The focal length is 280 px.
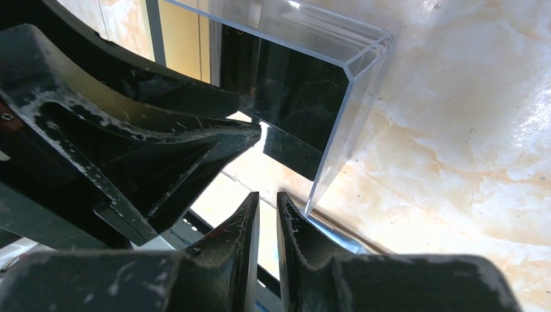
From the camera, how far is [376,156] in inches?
7.17

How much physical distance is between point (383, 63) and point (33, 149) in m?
0.151

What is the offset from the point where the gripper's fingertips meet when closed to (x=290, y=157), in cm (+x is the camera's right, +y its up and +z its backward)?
(1.4, 2.1, -4.9)

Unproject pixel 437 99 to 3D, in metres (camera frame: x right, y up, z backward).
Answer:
(0.084, 0.030, -0.144)

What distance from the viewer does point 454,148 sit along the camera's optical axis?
0.497ft

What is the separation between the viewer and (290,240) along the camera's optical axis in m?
0.084

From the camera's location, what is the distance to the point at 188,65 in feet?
0.701

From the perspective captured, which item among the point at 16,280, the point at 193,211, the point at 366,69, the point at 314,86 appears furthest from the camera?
the point at 193,211

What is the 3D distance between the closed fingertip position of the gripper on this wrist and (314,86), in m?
0.068

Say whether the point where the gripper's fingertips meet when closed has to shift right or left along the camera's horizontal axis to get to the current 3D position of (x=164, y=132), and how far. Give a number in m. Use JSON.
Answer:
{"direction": "left", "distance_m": 0.036}

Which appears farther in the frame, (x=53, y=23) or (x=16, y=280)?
(x=53, y=23)

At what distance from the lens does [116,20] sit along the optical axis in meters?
0.267

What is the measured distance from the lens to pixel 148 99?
0.132 m

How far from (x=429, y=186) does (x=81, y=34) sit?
189mm

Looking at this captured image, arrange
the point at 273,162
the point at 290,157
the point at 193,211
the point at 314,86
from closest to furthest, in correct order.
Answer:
the point at 314,86 < the point at 290,157 < the point at 273,162 < the point at 193,211

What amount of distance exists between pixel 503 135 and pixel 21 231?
0.195 metres

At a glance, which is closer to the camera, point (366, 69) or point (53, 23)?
point (53, 23)

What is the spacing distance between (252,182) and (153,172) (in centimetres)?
15.9

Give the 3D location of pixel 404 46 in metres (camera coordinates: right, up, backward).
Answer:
(0.065, 0.056, -0.140)

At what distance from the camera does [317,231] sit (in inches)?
3.58

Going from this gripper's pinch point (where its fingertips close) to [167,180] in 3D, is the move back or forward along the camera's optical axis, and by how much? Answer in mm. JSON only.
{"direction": "back", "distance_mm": 26}

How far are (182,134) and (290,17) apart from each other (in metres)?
0.101

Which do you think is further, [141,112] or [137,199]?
[137,199]

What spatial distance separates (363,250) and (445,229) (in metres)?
0.068

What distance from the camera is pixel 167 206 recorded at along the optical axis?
0.137 meters

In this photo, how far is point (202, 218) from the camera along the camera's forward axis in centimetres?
38.5

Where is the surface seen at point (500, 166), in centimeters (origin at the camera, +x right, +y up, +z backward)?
(11.6, -0.5, -14.3)
